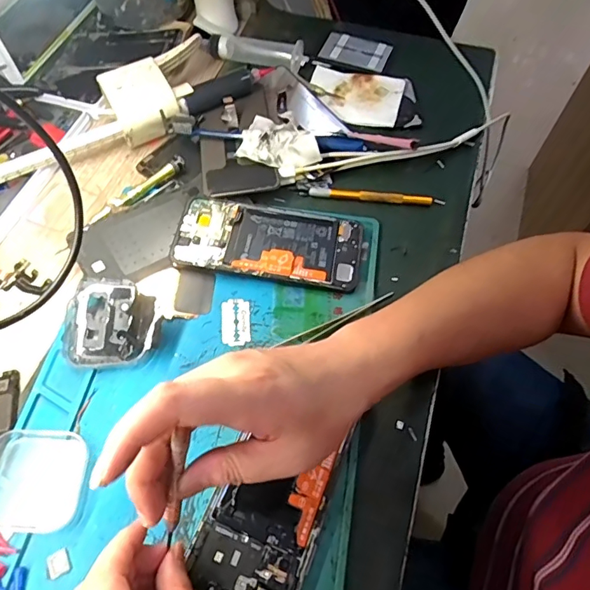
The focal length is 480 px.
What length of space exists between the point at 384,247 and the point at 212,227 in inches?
6.17

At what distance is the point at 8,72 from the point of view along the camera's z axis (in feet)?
1.690

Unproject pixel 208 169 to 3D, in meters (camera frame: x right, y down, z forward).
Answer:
(-0.085, -0.123, 0.470)

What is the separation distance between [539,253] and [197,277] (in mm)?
275

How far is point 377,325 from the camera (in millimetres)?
311

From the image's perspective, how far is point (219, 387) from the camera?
0.727 ft

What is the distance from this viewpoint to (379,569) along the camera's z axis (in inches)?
12.24

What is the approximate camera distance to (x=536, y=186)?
49.29 inches

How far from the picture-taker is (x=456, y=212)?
45.3cm

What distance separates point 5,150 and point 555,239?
1.772 feet

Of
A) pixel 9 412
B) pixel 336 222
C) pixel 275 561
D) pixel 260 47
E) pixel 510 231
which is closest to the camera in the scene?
pixel 275 561

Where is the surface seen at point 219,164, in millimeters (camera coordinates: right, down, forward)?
(-75, -128, 470)

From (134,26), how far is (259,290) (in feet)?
1.289

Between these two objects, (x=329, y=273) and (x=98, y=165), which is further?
(x=98, y=165)

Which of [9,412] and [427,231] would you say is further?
[427,231]

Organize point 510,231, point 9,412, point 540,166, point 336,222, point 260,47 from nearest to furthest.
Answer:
point 9,412 < point 336,222 < point 260,47 < point 540,166 < point 510,231

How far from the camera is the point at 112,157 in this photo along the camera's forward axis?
1.633 ft

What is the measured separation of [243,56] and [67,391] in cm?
42.8

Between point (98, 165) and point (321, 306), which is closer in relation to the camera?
point (321, 306)

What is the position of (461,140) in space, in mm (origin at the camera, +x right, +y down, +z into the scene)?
(168, -156, 485)

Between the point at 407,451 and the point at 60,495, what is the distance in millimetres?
246

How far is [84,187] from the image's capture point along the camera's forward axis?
18.62 inches

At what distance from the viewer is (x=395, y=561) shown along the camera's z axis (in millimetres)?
314
